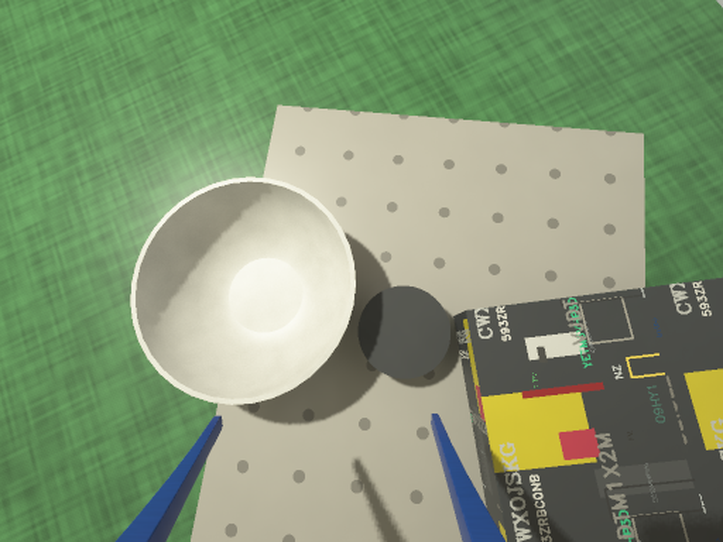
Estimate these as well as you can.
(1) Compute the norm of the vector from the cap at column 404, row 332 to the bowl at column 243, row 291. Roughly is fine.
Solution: roughly 119 mm
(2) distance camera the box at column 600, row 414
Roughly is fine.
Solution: roughly 201 mm
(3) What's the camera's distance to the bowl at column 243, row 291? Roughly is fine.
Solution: roughly 269 mm
